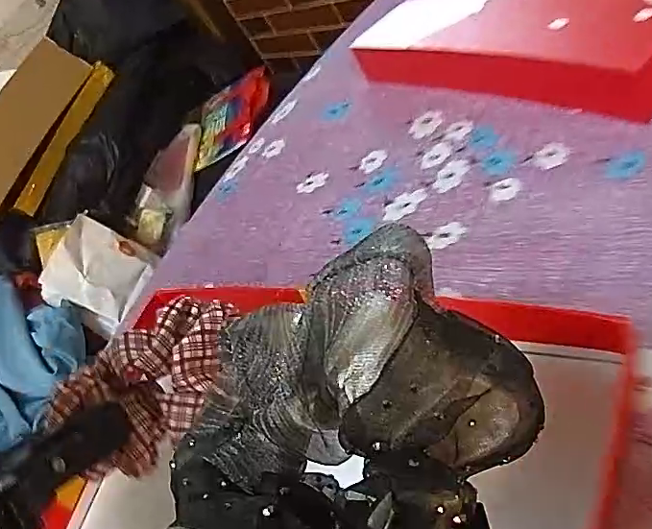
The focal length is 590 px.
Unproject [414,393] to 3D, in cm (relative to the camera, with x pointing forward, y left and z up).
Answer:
(10.1, -1.5, -2.2)

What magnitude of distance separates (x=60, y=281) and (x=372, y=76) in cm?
61.9

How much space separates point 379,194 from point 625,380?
20.4 centimetres

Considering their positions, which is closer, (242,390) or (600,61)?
(242,390)

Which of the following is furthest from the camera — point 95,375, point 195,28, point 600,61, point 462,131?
point 195,28

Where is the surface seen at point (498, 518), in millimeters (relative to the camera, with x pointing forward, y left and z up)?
(185, -59, -88)

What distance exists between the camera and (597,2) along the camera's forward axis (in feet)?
1.07

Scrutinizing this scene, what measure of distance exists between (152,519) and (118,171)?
836 mm

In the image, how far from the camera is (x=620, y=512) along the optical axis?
16.8 cm

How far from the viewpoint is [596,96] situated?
298 mm

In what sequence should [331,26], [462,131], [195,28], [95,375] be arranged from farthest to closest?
[195,28] > [331,26] > [462,131] > [95,375]

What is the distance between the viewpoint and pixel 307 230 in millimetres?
360

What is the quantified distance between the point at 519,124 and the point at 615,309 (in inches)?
5.93

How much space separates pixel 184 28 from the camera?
1215mm

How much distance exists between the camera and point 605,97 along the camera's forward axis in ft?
0.96

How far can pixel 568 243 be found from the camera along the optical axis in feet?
0.84

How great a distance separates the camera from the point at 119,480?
11.50 inches

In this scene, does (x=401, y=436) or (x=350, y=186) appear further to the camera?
(x=350, y=186)

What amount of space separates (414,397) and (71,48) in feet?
4.65

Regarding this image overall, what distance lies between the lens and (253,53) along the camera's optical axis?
3.950 ft

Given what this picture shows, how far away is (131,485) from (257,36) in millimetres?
1039

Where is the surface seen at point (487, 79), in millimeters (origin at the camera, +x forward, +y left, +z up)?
(356, -99, 121)

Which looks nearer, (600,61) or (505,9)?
(600,61)
